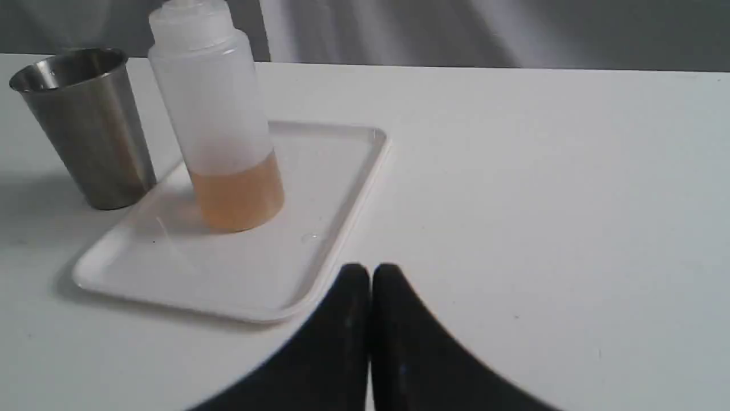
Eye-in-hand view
Depth reading at the tray at pixel 246,268? Use a full sentence. Answer: The estimated depth of the tray at pixel 246,268 from the camera is 38.0 centimeters.
What's the distance from my viewpoint to the spot at 535,60? Use a full sentence. Answer: The distance between the lens and the spot at 535,60 is 104.8 centimeters.
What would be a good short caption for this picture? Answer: Gripper approaching a tabletop tray
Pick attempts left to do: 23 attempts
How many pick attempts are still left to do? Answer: There are 23 attempts left to do.
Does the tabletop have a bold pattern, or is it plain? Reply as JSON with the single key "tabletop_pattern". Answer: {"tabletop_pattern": "plain"}
Is the spot at 648,105 further away from the camera than the spot at 517,279? Answer yes or no. Answer: Yes.
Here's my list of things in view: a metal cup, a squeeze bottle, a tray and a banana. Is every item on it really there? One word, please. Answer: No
